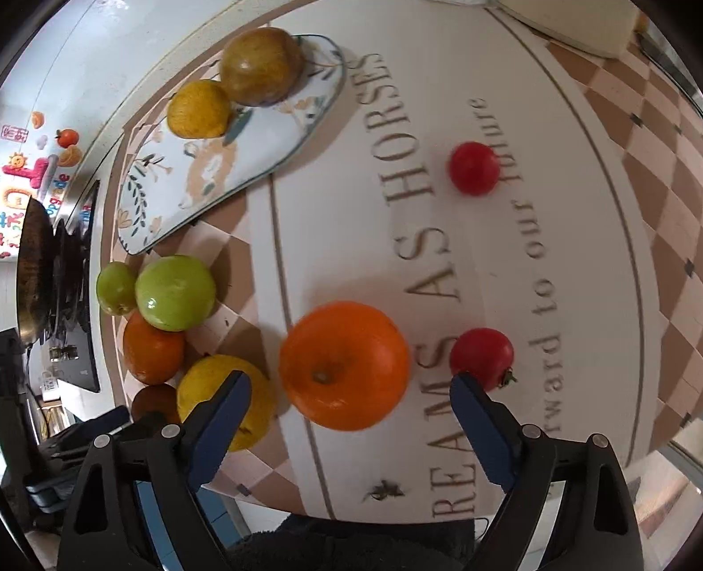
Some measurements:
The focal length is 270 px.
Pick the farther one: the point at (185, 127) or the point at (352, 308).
the point at (185, 127)
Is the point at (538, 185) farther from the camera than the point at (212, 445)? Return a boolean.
true
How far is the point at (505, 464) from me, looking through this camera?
5.9 centimetres
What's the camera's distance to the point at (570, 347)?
11.3 centimetres
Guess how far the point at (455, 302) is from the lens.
13.7 centimetres
